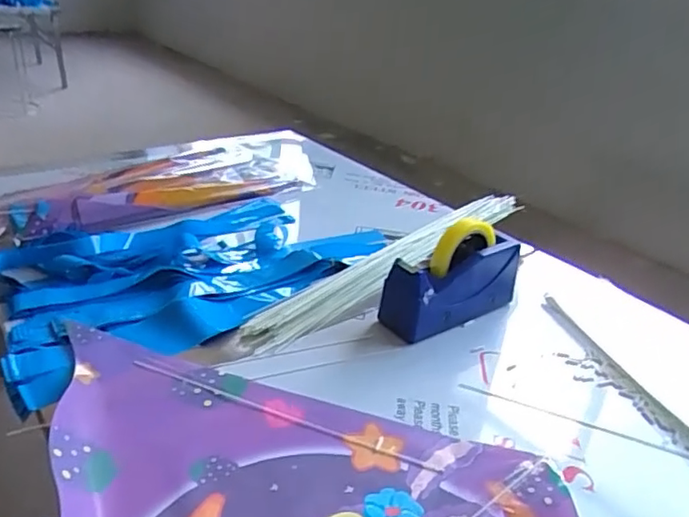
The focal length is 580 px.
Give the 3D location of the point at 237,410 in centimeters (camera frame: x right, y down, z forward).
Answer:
(-11.4, 16.3, 62.2)

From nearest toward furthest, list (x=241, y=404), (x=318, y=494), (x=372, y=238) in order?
(x=318, y=494) → (x=241, y=404) → (x=372, y=238)

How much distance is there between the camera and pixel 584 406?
26.15 inches

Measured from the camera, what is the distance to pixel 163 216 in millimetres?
1007

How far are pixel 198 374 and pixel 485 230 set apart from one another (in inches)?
16.26

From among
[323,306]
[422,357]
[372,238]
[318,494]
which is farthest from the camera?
[372,238]

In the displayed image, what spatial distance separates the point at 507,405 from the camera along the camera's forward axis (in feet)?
2.159

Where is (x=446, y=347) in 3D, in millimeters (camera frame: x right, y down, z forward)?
(131, 114, 748)

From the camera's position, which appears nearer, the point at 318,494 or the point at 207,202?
the point at 318,494

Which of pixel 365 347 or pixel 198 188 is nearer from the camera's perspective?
pixel 365 347

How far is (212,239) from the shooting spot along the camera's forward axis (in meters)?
0.973

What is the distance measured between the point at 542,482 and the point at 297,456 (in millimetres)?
234

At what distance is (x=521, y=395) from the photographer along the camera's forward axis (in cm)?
68.1

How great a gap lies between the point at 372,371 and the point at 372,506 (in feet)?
0.648

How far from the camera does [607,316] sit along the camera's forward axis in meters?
0.877

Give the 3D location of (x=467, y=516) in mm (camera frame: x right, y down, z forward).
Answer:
(108, 227, 515)

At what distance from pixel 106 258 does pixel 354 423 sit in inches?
18.29

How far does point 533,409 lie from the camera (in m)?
0.654

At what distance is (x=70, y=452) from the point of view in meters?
0.520

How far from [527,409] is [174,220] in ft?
2.143

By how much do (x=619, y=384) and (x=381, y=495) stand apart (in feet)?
1.156

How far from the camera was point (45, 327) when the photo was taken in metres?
0.712
